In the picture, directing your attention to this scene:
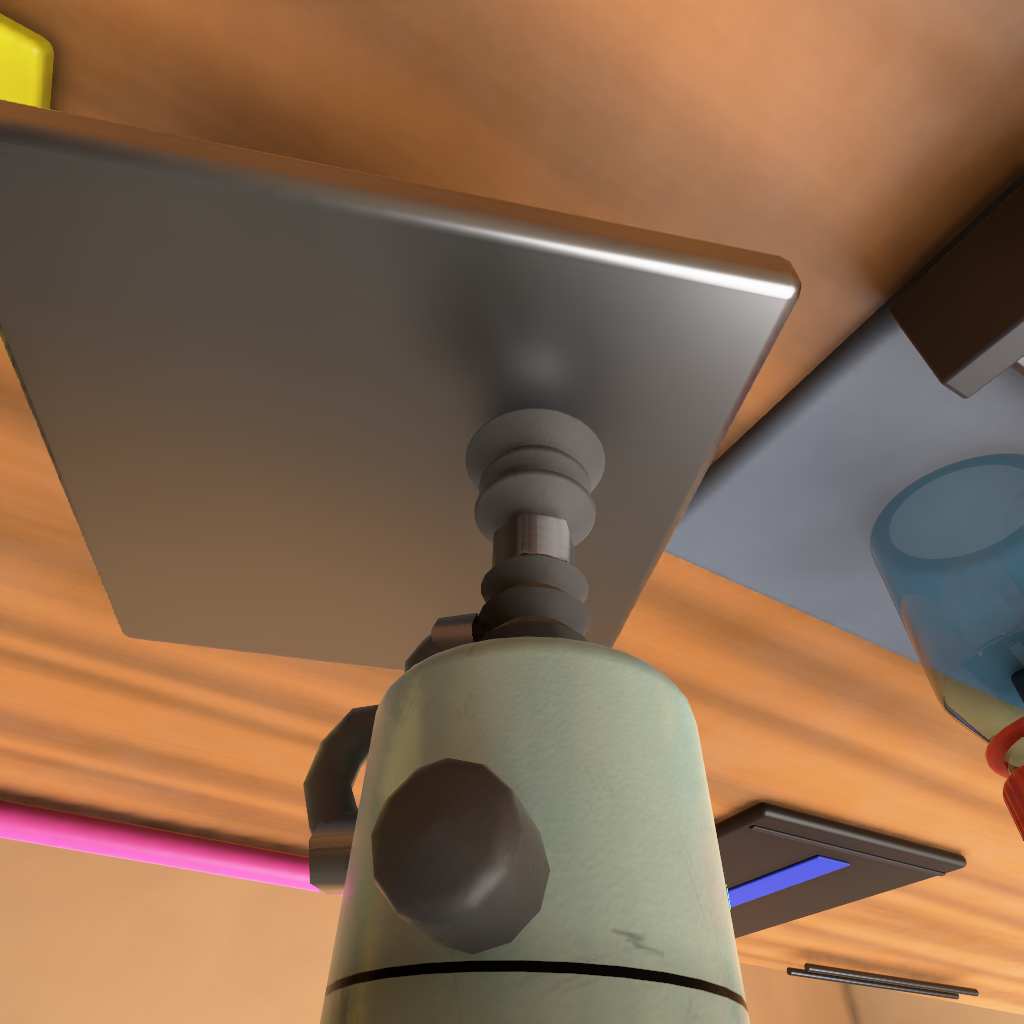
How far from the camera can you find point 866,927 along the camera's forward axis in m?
0.528

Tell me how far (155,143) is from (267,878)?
17.16 inches

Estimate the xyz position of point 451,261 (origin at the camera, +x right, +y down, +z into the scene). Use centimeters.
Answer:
(-0.8, -3.5, 9.4)

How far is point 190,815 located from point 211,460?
356mm

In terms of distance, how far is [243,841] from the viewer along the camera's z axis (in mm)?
424

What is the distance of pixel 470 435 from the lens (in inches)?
4.59

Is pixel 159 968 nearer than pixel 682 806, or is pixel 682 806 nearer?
pixel 682 806

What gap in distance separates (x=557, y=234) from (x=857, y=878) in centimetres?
47.1

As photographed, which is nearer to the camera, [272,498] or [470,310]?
[470,310]

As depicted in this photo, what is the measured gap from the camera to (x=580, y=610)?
94 mm

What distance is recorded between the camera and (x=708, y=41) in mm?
120

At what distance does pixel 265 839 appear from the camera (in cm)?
42.0

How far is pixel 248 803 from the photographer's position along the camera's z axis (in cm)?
37.9

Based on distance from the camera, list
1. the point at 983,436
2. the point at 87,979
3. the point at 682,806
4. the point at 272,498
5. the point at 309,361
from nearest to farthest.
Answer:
the point at 682,806 < the point at 309,361 < the point at 272,498 < the point at 983,436 < the point at 87,979

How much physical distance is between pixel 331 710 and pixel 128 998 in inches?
64.28

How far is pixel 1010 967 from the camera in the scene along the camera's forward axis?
2.002 ft

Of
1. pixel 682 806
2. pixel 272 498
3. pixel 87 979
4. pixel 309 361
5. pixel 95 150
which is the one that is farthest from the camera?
pixel 87 979

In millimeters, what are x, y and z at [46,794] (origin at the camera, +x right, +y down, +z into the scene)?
(-260, 158, 377)

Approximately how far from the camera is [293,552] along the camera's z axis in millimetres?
140

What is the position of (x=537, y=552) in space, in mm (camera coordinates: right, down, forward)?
(4, 6, 98)

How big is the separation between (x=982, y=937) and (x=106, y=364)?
2.354ft

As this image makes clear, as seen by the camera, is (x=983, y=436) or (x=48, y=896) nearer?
(x=983, y=436)

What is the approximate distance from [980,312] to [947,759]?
272 millimetres
